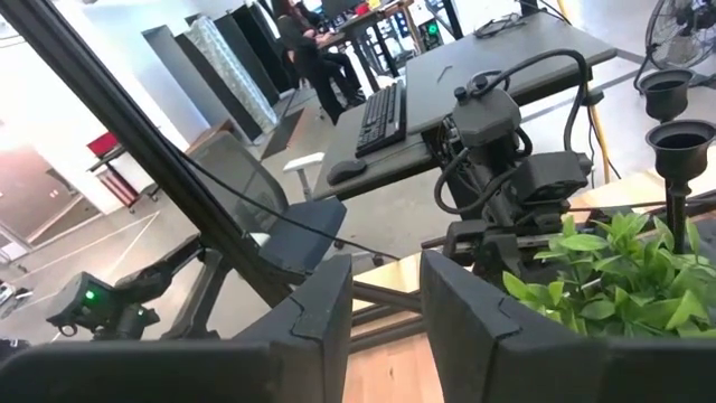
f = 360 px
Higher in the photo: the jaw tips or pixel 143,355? The jaw tips
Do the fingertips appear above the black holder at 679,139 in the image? No
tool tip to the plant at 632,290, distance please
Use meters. Approximately 0.221 meters
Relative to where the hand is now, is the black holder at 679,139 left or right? Right
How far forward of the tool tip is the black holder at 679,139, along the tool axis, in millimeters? Approximately 125 millimeters
